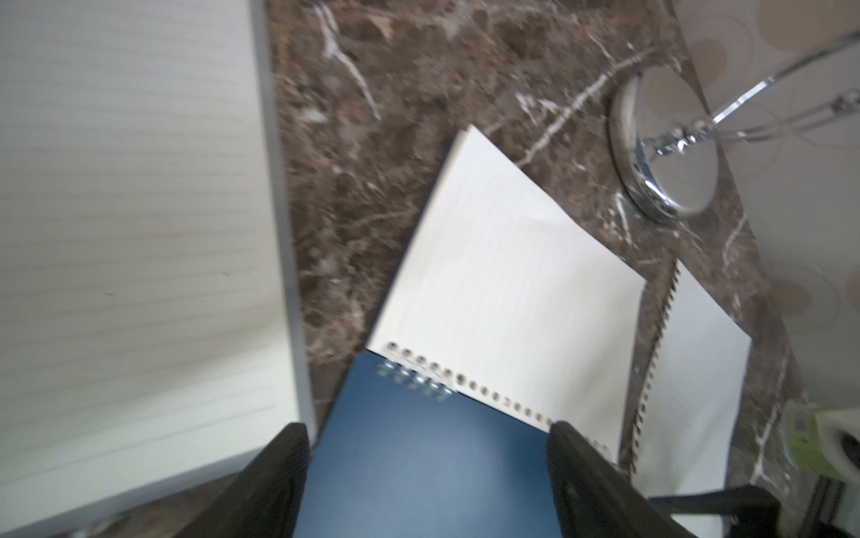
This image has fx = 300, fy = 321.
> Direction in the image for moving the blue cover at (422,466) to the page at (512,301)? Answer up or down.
Up.
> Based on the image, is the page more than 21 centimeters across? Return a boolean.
False
